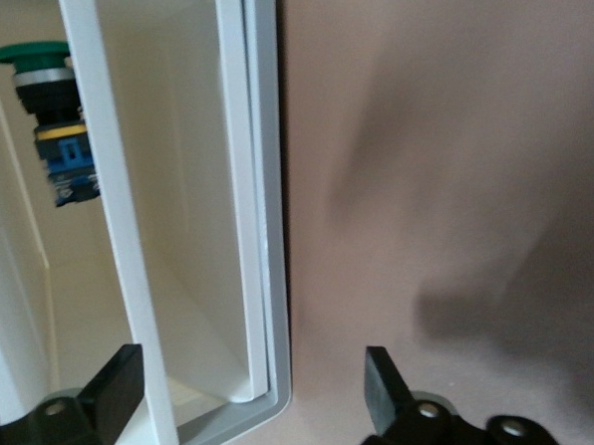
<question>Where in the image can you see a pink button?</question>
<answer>Not found.</answer>
